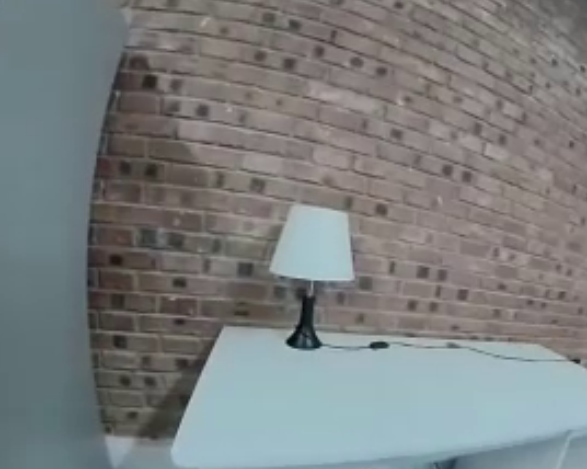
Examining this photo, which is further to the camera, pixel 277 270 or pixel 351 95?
pixel 351 95

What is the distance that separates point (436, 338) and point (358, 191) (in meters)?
0.580

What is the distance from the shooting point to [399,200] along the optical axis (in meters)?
1.037

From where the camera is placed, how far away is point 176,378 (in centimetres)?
101.9

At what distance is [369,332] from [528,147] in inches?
36.24

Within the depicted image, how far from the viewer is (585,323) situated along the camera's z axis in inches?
44.29

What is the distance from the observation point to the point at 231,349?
83.7cm

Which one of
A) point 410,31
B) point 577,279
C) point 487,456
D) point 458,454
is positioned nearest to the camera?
point 458,454

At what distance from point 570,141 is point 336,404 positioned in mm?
1363

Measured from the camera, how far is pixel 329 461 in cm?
43.1

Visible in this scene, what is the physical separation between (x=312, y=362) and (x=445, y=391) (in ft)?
1.098

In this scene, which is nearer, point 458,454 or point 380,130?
point 458,454

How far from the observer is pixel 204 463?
1.375 feet

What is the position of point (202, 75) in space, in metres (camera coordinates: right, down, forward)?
(-0.269, -0.437, 0.983)

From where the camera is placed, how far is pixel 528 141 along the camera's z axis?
1.053 m

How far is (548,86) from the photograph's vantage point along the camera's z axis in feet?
3.435

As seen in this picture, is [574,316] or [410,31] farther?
[574,316]

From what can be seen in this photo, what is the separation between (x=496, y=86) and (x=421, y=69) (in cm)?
29.4

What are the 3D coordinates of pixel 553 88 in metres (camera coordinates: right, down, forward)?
(0.939, -0.660, 1.050)

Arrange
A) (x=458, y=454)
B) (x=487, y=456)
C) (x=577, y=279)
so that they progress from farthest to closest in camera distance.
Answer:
(x=577, y=279), (x=487, y=456), (x=458, y=454)

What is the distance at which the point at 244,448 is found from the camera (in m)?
0.452

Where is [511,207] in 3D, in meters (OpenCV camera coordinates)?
(0.775, -0.141, 1.063)

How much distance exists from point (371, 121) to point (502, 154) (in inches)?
19.53
